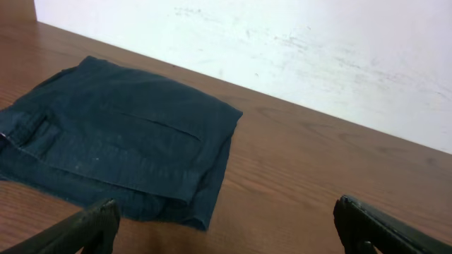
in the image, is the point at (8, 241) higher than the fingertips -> No
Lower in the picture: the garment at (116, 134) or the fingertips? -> The fingertips
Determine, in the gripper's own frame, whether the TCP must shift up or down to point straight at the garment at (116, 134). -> Down
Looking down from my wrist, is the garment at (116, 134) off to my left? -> Yes
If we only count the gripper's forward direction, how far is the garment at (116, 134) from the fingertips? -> Approximately 0.168 m
